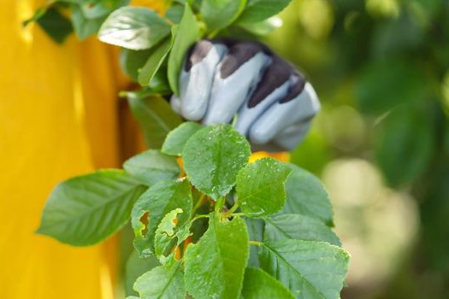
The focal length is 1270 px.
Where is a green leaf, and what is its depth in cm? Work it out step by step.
Location: (89, 207)
Edge pixels: (37, 232), (140, 183)
Size in pixels = √((140 - 37)² + (232 - 183)²) = 114 px
Physical size ≈ 7.7 cm
Distance from the camera = focal length · physical size / size in pixels = 1270 · 7.7 / 114 = 85.8 cm
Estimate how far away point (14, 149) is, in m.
0.905
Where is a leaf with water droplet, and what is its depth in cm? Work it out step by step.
Location: (215, 158)
Edge pixels: (203, 191), (228, 125)
Size in pixels = √((228 - 203)² + (191 - 125)²) = 71 px
Physical size ≈ 4.1 cm
Distance from the camera = focal length · physical size / size in pixels = 1270 · 4.1 / 71 = 73.3 cm
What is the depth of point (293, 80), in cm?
87.4
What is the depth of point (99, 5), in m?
0.896
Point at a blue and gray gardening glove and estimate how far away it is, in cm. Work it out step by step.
Location: (247, 92)
Edge pixels: (184, 67), (310, 120)
Size in pixels = √((310 - 184)² + (120 - 67)²) = 137 px
Physical size ≈ 9.0 cm
Distance from the camera = focal length · physical size / size in pixels = 1270 · 9.0 / 137 = 83.4 cm
